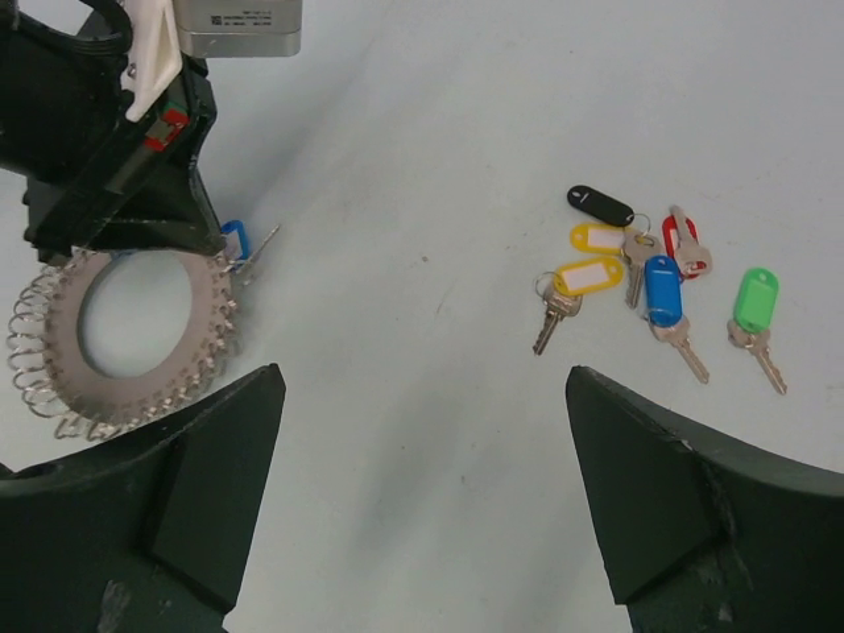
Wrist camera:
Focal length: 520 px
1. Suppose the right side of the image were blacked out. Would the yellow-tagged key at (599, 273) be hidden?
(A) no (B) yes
(B) yes
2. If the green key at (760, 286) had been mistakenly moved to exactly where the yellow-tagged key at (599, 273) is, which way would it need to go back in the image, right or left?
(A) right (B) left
(A) right
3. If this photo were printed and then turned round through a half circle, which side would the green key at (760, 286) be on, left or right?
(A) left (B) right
(A) left
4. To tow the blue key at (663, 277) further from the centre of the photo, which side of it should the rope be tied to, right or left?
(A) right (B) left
(A) right
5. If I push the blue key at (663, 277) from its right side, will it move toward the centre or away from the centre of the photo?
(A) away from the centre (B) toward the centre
(B) toward the centre
